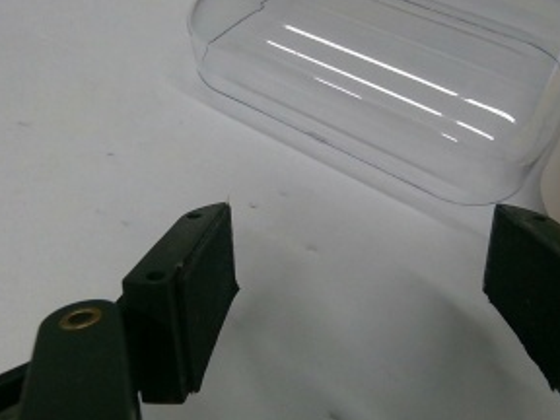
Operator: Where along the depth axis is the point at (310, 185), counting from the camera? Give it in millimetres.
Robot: About 134 millimetres.
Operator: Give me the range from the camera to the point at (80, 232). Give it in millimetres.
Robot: 130 millimetres or so.
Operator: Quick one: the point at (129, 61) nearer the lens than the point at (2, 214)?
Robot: no
